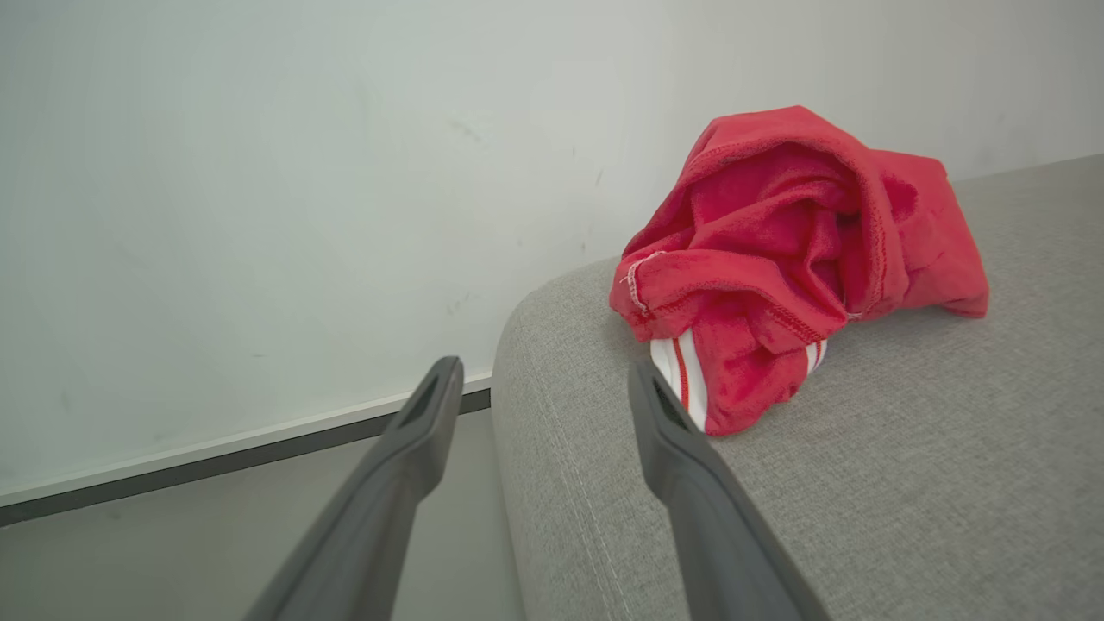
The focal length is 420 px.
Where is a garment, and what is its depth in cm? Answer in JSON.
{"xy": [803, 238], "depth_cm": 17.8}
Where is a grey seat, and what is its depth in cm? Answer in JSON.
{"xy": [921, 471], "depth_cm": 15.4}
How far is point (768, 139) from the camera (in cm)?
16.9
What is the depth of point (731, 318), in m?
0.18
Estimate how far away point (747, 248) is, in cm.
18.5
